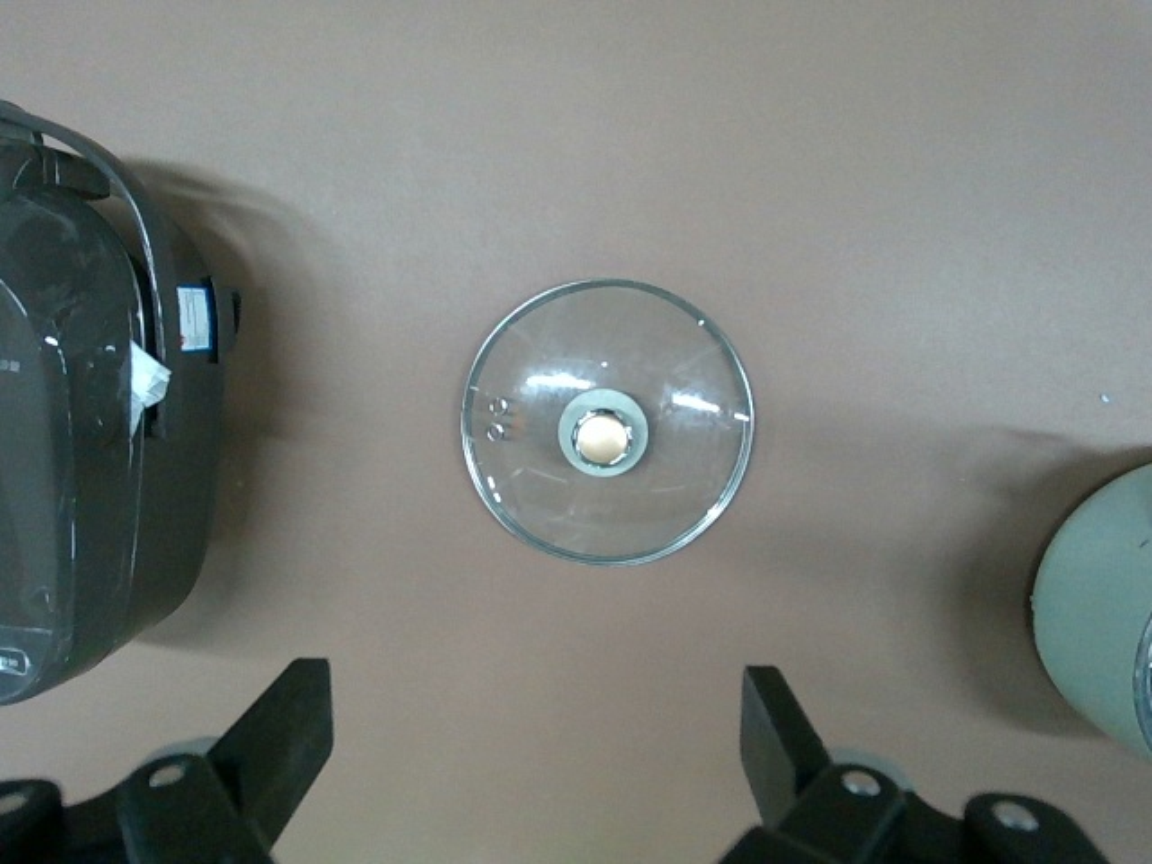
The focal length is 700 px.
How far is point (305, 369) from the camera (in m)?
0.59
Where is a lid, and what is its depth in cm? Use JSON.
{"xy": [611, 423], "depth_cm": 52.9}
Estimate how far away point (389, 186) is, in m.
0.56
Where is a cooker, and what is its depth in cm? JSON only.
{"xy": [99, 452], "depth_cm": 42.3}
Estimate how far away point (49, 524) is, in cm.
41.4
